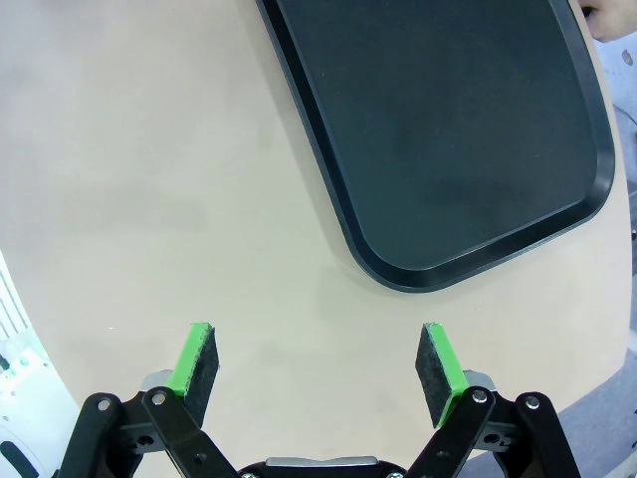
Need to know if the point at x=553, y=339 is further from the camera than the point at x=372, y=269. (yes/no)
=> yes
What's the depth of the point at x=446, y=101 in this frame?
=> 23.8 cm
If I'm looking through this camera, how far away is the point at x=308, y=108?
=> 22.9 cm
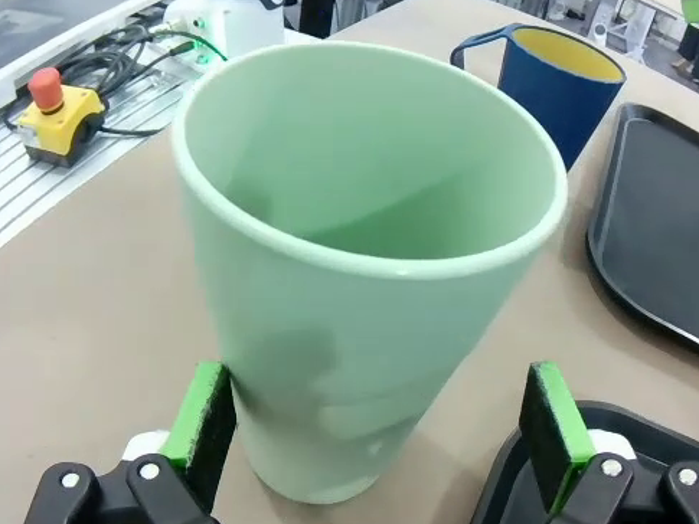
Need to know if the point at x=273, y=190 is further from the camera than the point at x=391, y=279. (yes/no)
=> yes
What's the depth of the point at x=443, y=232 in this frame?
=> 15.7 cm
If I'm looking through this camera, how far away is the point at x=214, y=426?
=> 12.0 cm
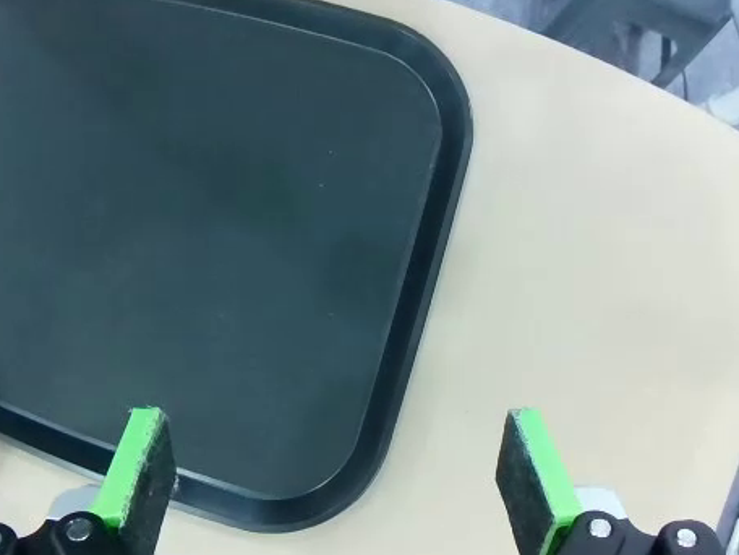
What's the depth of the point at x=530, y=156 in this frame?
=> 30.1 cm
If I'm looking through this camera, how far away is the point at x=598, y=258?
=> 30.2 cm
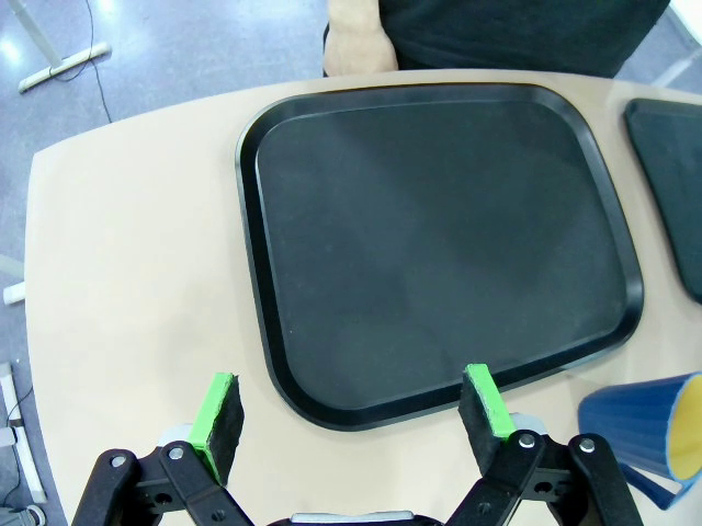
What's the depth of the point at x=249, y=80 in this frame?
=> 130.1 cm
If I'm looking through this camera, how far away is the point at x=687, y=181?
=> 36.1 cm
